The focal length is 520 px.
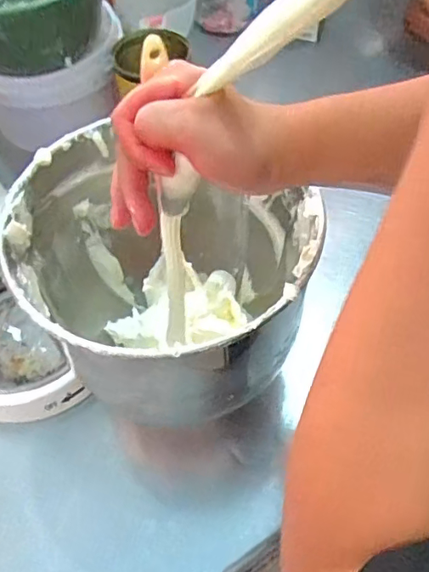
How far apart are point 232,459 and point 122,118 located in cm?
33.1

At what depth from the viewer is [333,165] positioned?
0.30 meters

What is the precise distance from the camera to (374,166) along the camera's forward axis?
0.953 feet

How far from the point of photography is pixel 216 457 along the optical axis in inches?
19.49

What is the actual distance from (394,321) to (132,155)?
0.19m

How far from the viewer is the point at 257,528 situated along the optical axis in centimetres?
46.1

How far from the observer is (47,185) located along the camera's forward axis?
0.44m

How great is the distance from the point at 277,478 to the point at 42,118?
21.43 inches

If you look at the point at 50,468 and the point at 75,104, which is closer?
the point at 50,468

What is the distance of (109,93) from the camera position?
71.7 cm

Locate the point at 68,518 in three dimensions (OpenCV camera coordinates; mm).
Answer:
(-139, 224, 476)

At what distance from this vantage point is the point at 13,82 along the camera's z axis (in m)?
0.69

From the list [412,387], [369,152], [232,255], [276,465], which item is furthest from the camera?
[232,255]

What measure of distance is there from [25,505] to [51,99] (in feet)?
1.61

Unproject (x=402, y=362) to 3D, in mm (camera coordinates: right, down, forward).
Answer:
(59, 24, 156)

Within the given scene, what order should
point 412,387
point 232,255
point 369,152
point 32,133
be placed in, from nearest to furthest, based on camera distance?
point 412,387
point 369,152
point 232,255
point 32,133

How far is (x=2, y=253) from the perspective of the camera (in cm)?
37.5

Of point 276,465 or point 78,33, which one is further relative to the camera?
point 78,33

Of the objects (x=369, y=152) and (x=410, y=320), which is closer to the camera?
(x=410, y=320)

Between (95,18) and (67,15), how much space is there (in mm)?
37

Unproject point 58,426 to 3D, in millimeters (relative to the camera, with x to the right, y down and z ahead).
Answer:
(-156, 144, 516)

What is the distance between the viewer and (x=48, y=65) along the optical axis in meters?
0.67
